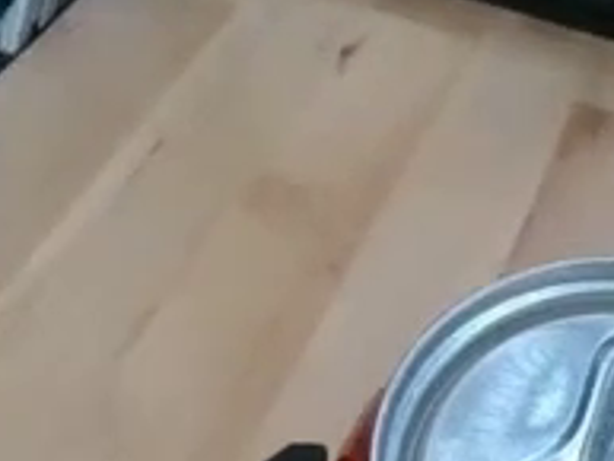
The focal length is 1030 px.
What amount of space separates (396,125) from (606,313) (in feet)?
0.931

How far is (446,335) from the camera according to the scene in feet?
0.336

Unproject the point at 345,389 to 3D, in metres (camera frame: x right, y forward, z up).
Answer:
(0.012, 0.305, -0.047)

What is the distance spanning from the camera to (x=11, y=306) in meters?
0.332

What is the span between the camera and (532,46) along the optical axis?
414 mm

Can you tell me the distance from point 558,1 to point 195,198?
0.562 ft

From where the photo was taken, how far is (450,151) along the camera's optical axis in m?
0.373

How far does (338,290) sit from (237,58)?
0.119 metres

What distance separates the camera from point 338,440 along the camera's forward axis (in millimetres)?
295

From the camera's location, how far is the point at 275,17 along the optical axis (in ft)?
1.399

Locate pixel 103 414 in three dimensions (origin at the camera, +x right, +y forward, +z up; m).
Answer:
(-0.055, 0.304, -0.052)

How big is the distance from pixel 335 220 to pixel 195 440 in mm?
91

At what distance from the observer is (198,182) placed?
365 millimetres

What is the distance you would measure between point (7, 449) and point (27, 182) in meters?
0.102

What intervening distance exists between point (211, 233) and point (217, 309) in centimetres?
3.2

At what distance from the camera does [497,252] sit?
0.340 m

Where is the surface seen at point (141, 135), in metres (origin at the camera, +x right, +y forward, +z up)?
(-0.054, 0.382, 0.032)

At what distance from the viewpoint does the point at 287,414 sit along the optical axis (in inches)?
11.86
